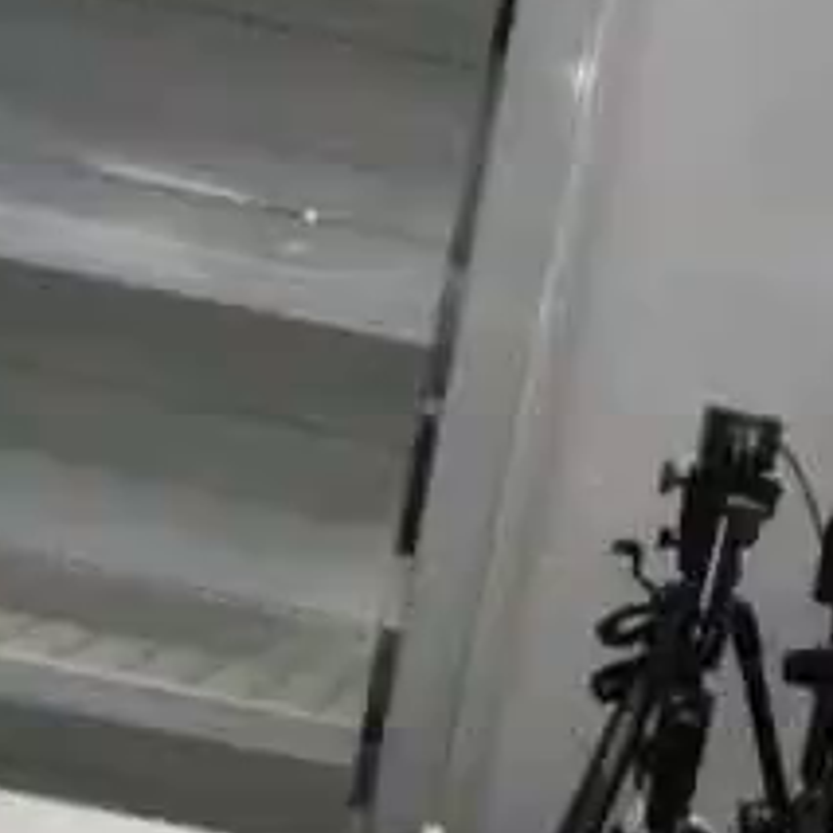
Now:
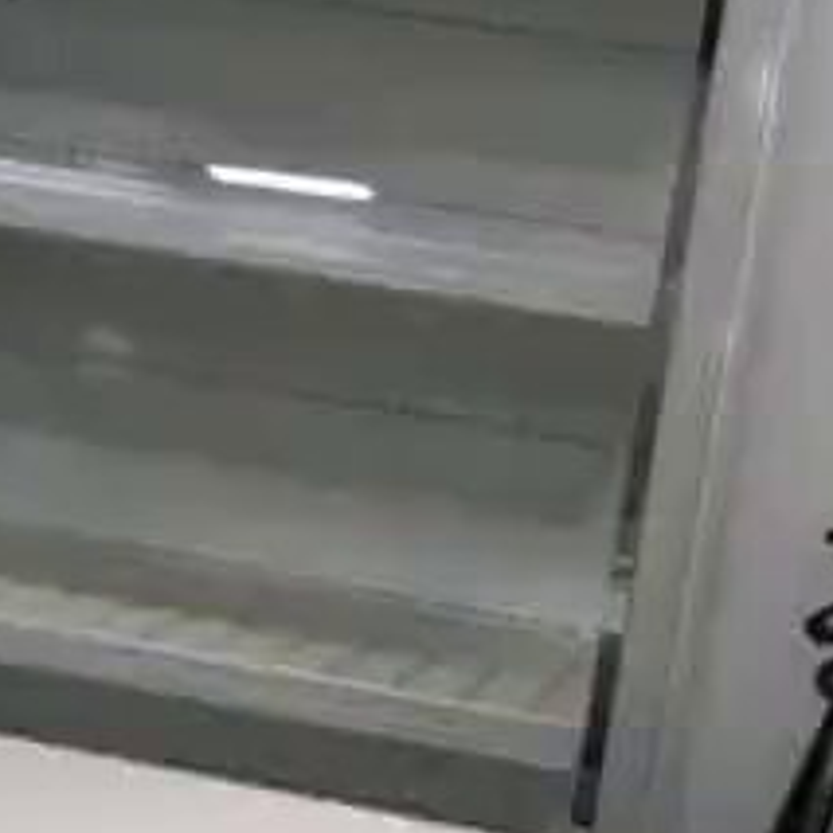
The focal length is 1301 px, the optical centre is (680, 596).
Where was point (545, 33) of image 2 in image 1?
[358, 42]
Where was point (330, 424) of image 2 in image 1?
[133, 418]
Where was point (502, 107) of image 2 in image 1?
[314, 113]
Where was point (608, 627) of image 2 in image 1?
[386, 625]
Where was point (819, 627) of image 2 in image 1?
[610, 630]
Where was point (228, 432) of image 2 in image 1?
[28, 421]
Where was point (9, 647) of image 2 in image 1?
out of view
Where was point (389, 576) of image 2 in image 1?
[190, 570]
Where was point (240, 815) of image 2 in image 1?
out of view
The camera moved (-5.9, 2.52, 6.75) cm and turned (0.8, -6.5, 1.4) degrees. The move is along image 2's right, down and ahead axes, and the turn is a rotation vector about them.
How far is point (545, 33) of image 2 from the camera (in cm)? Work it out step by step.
Same point in image 1: (358, 42)
Lens distortion: small
With the camera's turn undone = (358, 42) rotated by (-0.8, 6.5, -1.4) degrees = (500, 81)
Shift in y = 81 − 33 = 48 px
Pixels from centre = 81 − 596 = -515 px
Depth = (focal length × move down − pixels from centre × move ahead) / shift = (1301 × 2.52 − (-515) × 6.75) / 48 = (3278.52 − (-3476.25)) / 48 = 6754.77 / 48 = 140.7 cm
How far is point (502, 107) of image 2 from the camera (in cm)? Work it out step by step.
Same point in image 1: (314, 113)
Lens distortion: small
With the camera's turn undone = (314, 113) rotated by (-0.8, 6.5, -1.4) degrees = (459, 152)
Shift in y = 152 − 107 = 45 px
Pixels from centre = 152 − 596 = -444 px
Depth = (focal length × move down − pixels from centre × move ahead) / shift = (1301 × 2.52 − (-444) × 6.75) / 45 = (3278.52 − (-2997)) / 45 = 6275.52 / 45 = 139.5 cm
